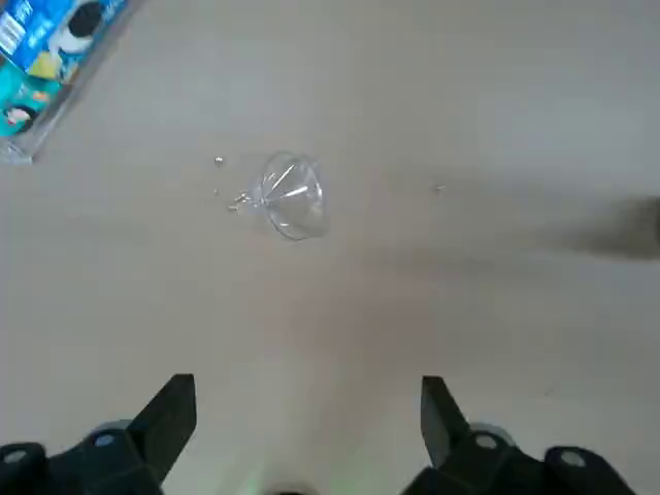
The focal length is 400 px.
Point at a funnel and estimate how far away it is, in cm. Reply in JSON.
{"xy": [290, 195], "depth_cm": 55.4}
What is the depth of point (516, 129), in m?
0.522
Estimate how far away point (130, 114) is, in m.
0.531
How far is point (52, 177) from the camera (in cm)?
55.7
